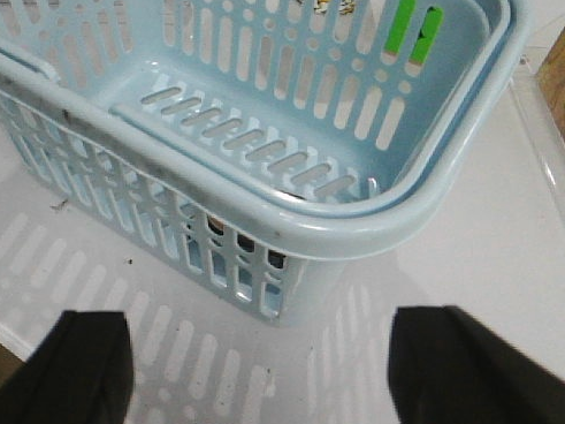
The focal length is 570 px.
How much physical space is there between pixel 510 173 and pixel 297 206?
13.03 inches

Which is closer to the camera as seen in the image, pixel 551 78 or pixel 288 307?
pixel 288 307

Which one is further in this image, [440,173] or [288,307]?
[288,307]

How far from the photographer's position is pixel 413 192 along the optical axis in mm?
237

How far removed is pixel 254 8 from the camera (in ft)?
1.385

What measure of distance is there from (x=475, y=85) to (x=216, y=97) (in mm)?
270

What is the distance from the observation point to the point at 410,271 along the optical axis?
0.433m

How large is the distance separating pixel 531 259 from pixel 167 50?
348mm

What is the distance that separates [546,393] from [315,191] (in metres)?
0.371

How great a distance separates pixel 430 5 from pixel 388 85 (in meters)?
0.067

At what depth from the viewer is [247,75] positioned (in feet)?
1.558

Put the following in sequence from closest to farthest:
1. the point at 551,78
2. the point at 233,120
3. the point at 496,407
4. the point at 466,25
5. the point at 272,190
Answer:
1. the point at 496,407
2. the point at 272,190
3. the point at 466,25
4. the point at 233,120
5. the point at 551,78

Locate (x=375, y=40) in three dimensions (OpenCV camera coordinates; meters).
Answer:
(0.063, -0.117, 0.389)

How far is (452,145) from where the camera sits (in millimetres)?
253

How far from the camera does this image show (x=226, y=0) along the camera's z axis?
16.96 inches

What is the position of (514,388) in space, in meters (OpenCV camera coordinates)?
(0.033, 0.025, 0.085)

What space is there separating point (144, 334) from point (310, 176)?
0.586 feet

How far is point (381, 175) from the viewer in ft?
1.511

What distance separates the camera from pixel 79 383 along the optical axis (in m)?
0.089

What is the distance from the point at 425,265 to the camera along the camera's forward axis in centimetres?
43.7

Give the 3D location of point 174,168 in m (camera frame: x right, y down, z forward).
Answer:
(-0.045, -0.018, 0.234)

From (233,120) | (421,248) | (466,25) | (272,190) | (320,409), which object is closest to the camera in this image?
(272,190)

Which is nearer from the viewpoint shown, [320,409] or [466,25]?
[466,25]
